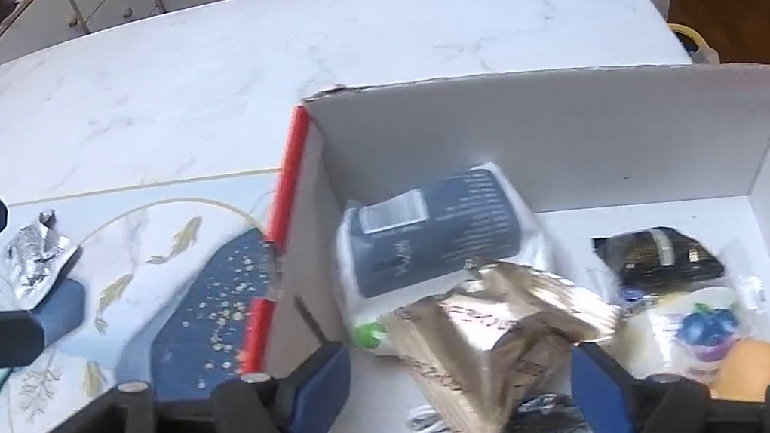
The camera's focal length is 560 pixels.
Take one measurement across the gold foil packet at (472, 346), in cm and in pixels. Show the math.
Physical size ≈ 8.4 cm
Opposite edges: (422, 391), (554, 275)
Size in pixels = √((554 − 422)² + (391 − 275)²) = 176 px
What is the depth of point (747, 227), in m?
0.335
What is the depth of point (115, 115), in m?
0.488
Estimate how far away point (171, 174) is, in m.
0.421
